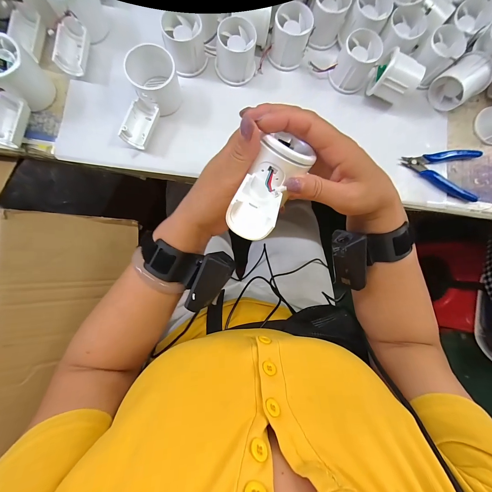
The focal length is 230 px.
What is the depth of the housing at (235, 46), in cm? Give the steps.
Edge pixels: (237, 16), (234, 86)
Actual span across the line of sight ≈ 9.8 cm
Apparent span = sqrt((237 - 234)^2 + (86 - 16)^2) = 70 px
Depth = focal length * actual span / apparent span = 230 * 9.8 / 70 = 32.2 cm
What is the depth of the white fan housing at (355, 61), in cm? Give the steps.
Edge pixels: (373, 31), (338, 91)
Actual span across the line of sight ≈ 10.2 cm
Apparent span = sqrt((373 - 338)^2 + (91 - 31)^2) = 69 px
Depth = focal length * actual span / apparent span = 230 * 10.2 / 69 = 34.0 cm
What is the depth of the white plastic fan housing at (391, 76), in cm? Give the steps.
Edge pixels: (399, 49), (365, 95)
Actual span across the line of sight ≈ 8.2 cm
Apparent span = sqrt((399 - 365)^2 + (95 - 49)^2) = 57 px
Depth = focal length * actual span / apparent span = 230 * 8.2 / 57 = 33.1 cm
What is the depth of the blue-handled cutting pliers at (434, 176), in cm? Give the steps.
Edge pixels: (401, 158), (477, 200)
Actual span across the line of sight ≈ 13.2 cm
Apparent span = sqrt((477 - 401)^2 + (200 - 158)^2) = 87 px
Depth = focal length * actual span / apparent span = 230 * 13.2 / 87 = 34.9 cm
